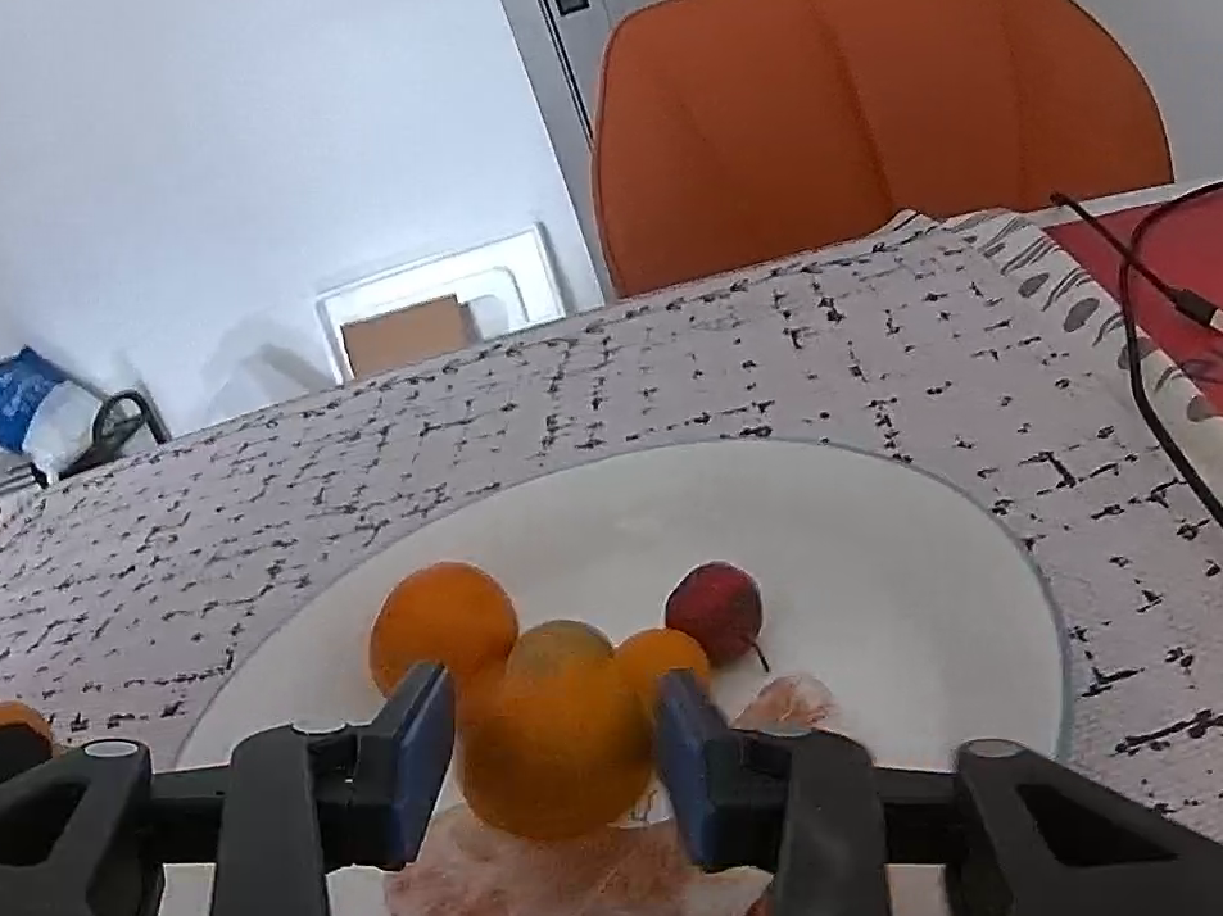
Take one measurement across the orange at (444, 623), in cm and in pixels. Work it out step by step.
Real size ≈ 3.8 cm
Endpoints: (372, 634), (515, 613)
Size in the image = √((515 − 372)² + (634 − 613)²) = 145 px
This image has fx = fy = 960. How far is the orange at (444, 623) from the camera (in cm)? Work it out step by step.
Depth = focal length × real size ÷ size in the image = 960 × 3.8 ÷ 145 = 25.2 cm
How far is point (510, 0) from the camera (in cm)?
153.5
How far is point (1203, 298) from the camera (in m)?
0.31
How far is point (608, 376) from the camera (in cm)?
42.9
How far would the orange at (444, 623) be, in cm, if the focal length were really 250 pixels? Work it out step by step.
Depth = focal length × real size ÷ size in the image = 250 × 3.8 ÷ 145 = 6.6 cm
